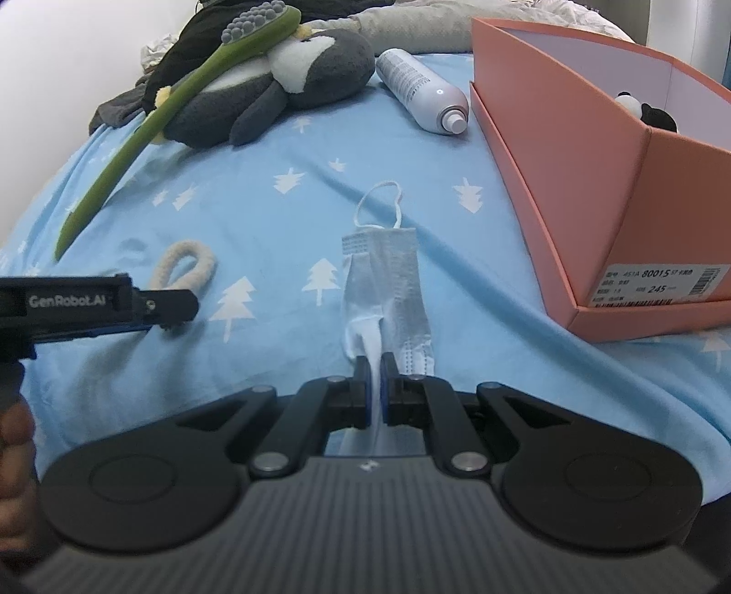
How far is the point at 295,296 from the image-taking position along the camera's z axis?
0.668ft

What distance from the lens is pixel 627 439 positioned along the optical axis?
51mm

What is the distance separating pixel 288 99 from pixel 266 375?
361 mm

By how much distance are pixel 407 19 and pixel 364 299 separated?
0.606 m

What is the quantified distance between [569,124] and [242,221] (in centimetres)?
24.5

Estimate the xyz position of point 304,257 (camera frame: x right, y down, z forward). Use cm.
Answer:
(-4.5, -1.7, 22.5)

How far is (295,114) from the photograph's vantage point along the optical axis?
0.404m

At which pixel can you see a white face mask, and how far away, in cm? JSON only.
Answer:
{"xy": [389, 283], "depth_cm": 15.7}

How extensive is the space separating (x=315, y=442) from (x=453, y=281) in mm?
144

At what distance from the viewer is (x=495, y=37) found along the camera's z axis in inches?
8.47

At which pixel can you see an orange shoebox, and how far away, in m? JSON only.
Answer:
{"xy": [571, 183], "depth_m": 0.133}

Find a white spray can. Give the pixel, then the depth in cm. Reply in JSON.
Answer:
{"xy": [421, 89], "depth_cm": 30.7}

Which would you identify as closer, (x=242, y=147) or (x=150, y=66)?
(x=242, y=147)

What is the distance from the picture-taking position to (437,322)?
0.180 m

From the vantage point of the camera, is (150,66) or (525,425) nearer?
(525,425)

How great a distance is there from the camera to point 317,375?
0.170m

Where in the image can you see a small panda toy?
(649, 112)

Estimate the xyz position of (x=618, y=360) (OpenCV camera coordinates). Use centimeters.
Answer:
(13.3, 4.2, 14.5)

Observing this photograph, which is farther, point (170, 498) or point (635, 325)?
point (635, 325)

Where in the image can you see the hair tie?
(185, 265)

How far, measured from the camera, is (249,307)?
203mm

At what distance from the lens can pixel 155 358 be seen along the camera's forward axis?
0.188 m

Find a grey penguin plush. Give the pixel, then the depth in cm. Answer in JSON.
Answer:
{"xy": [283, 87], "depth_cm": 36.9}
